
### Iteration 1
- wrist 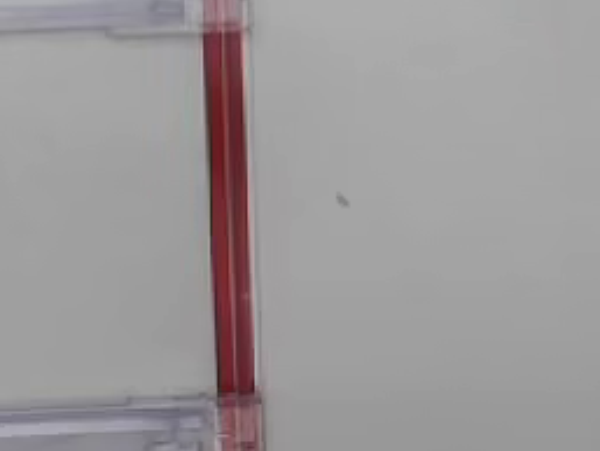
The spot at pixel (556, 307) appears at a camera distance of 31.0 cm.

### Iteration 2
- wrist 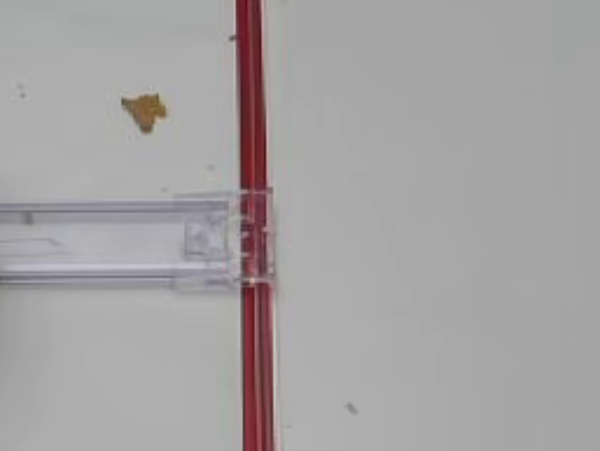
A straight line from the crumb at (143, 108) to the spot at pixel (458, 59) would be 12.8 cm long.
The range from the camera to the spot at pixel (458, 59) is 46.2 cm.
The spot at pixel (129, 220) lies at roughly 41.0 cm from the camera.
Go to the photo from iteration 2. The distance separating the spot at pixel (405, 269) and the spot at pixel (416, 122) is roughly 6.8 cm.
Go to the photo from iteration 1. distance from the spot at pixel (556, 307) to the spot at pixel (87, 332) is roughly 12.5 cm
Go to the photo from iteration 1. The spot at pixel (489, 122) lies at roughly 29.9 cm from the camera.
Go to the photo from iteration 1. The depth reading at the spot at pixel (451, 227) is 30.4 cm.
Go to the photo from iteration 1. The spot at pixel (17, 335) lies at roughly 29.9 cm from the camera.
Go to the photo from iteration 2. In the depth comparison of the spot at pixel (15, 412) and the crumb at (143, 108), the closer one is the spot at pixel (15, 412).
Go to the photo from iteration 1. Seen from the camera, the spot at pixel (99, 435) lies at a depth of 30.6 cm.
